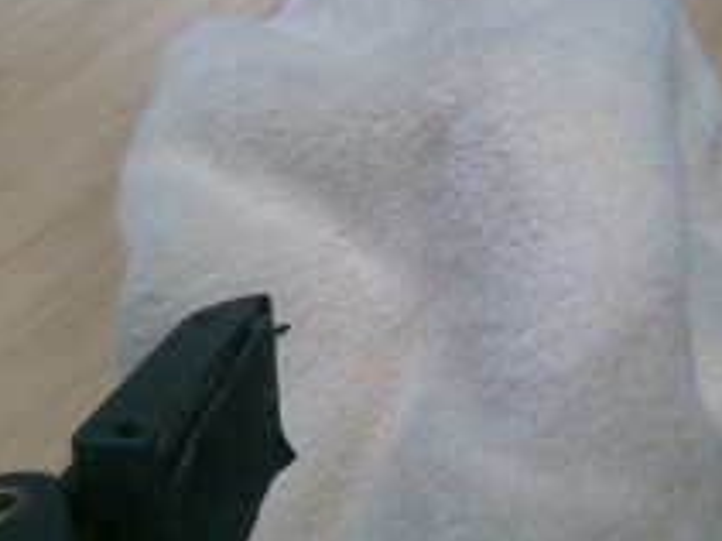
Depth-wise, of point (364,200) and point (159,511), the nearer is point (159,511).
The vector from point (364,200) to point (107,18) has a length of eighteen centimetres.
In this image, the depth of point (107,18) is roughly thirty-one centimetres.
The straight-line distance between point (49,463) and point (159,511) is seventeen centimetres.
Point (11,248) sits twenty-six centimetres from the camera.
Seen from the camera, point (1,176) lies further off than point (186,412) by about twenty centimetres.
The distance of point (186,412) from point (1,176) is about twenty-three centimetres.
